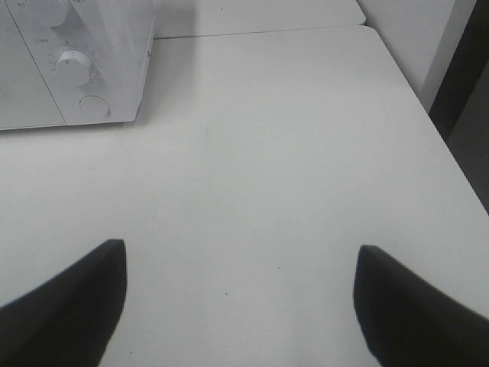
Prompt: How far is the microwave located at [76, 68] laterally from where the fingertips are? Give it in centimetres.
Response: left by 18.4 cm

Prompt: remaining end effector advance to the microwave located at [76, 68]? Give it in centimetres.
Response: 35.2 cm

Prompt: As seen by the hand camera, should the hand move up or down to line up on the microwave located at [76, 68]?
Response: up

